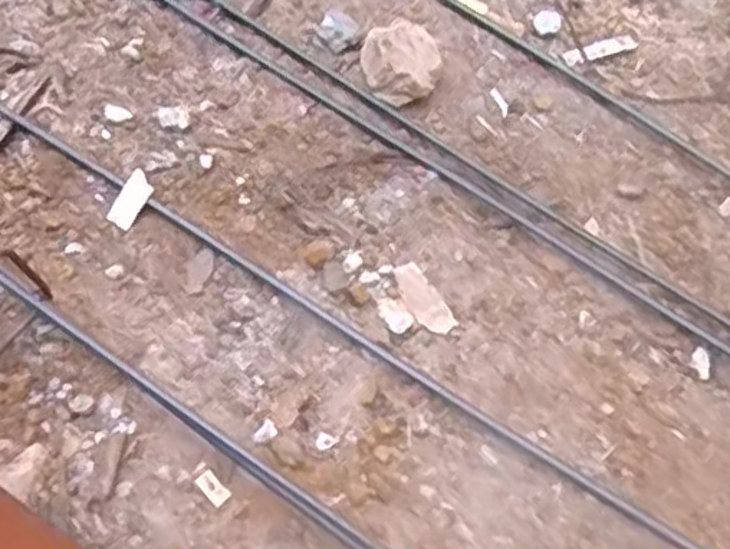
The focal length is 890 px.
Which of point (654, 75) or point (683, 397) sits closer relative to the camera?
point (683, 397)

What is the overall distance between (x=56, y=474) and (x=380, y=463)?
186mm

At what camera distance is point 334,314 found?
1.849 ft

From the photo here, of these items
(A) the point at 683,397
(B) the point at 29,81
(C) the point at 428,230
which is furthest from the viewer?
(B) the point at 29,81

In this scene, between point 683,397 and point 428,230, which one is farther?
point 428,230

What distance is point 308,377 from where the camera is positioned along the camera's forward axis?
1.772ft

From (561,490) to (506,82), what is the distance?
0.309 meters

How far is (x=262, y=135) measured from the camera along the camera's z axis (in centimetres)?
63.4

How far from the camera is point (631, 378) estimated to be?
54.2 cm

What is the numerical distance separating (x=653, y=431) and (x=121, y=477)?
310 millimetres

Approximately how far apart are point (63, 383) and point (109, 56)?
0.267 m

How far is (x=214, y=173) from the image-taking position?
0.615 metres

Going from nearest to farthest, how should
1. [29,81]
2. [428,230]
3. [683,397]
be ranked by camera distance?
[683,397] < [428,230] < [29,81]

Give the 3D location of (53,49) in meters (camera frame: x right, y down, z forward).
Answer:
(-0.240, -0.173, 0.679)

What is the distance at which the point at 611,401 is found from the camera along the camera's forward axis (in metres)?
0.534

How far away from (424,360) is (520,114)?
0.211 metres

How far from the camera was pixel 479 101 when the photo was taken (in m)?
0.650

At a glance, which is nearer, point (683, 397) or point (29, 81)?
point (683, 397)

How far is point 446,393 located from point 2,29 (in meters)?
0.450

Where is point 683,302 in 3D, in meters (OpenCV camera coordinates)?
(0.204, 0.018, 0.573)

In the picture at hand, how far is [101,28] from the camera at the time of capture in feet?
2.268

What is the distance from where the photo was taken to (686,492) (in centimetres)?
50.0

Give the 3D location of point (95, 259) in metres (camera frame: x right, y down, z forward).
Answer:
(-0.177, -0.010, 0.581)
